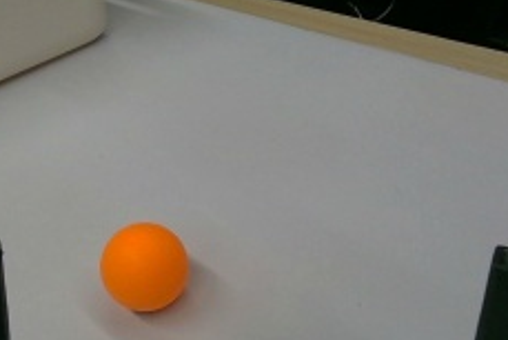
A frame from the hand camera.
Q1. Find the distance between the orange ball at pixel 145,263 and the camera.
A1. About 0.209 meters from the camera.

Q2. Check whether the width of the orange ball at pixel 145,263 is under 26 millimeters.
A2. No.

